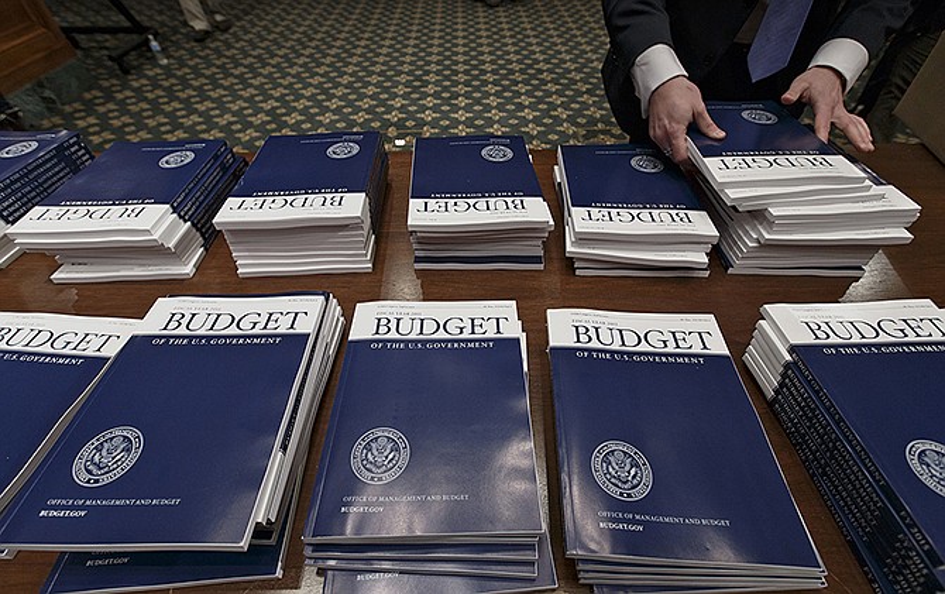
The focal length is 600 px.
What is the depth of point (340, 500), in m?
0.55
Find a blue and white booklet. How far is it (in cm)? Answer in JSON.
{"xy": [669, 456], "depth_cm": 57.2}
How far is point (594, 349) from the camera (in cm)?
66.5
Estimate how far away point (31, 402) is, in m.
0.62
